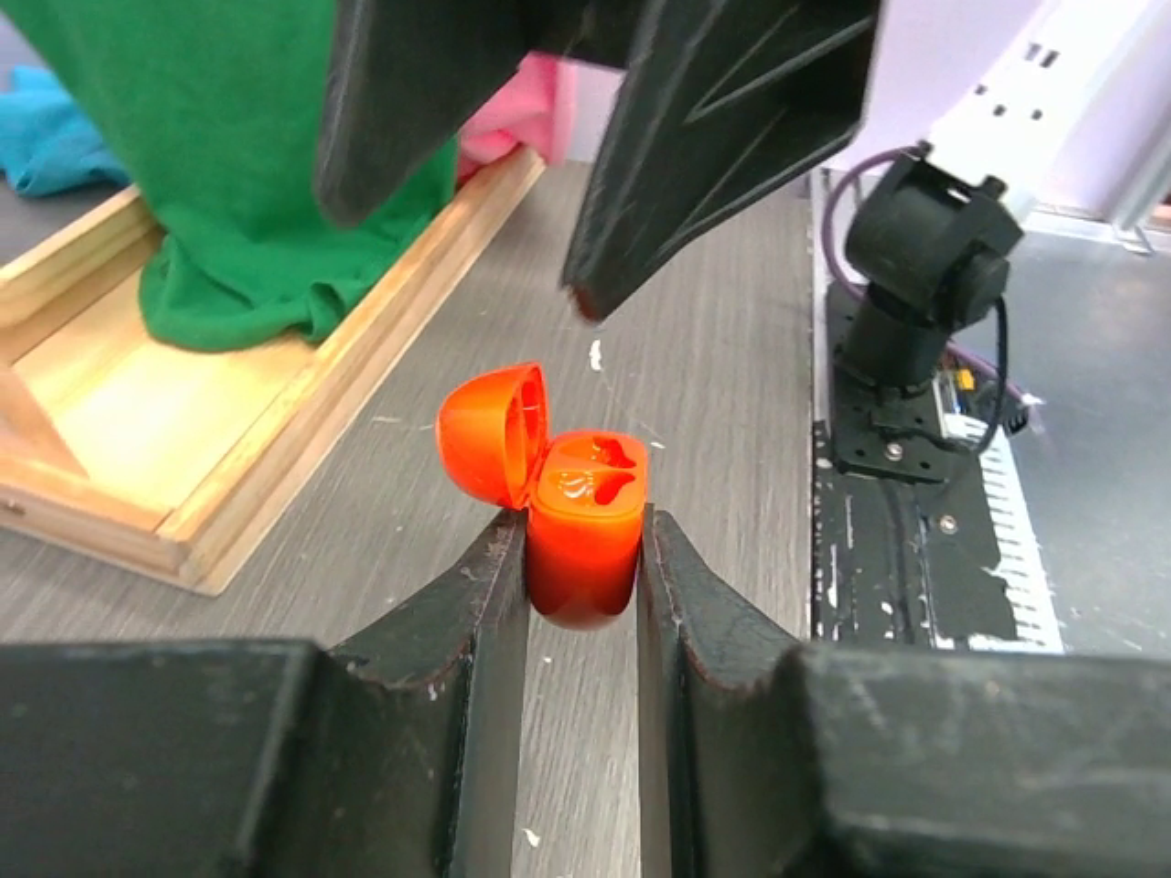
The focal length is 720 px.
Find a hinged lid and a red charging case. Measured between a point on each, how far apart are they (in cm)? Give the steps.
Hinged lid: pixel (491, 427), depth ≈ 12.0 cm
Red charging case: pixel (586, 529), depth ≈ 11.8 cm
Offset across the image ≈ 2.3 cm
Depth offset = 12.0 − 11.8 = 0.2 cm
Total distance = √(offset across the image² + depth offset²) = √(2.3² + 0.2²) = 2.3 cm
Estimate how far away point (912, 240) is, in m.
0.396
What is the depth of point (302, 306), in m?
0.472
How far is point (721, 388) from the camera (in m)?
0.489
